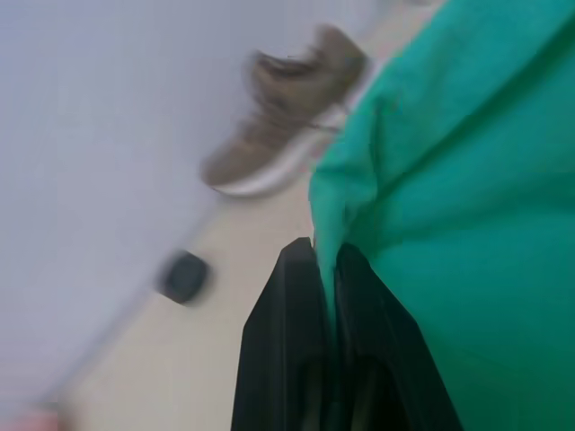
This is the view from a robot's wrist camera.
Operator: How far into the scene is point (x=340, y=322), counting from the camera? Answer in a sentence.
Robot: Along the camera's viewing axis, point (x=340, y=322) is 2.7 inches out.
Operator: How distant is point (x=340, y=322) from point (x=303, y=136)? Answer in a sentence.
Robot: Measured in 3D, the distance from point (x=303, y=136) to point (x=340, y=322) is 16.2 inches.
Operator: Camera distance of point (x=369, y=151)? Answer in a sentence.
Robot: The camera depth at point (x=369, y=151) is 3.5 inches.
